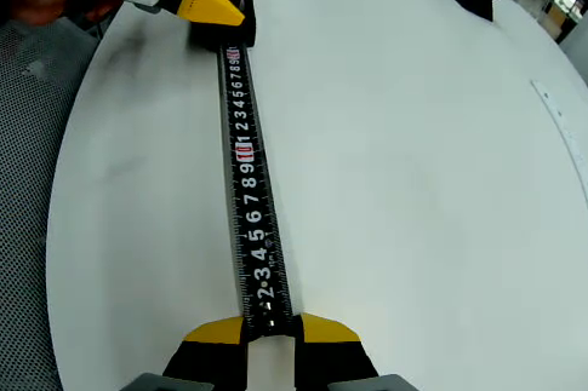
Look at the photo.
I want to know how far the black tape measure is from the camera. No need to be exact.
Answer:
roughly 5 in
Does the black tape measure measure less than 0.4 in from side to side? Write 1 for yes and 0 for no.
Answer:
0
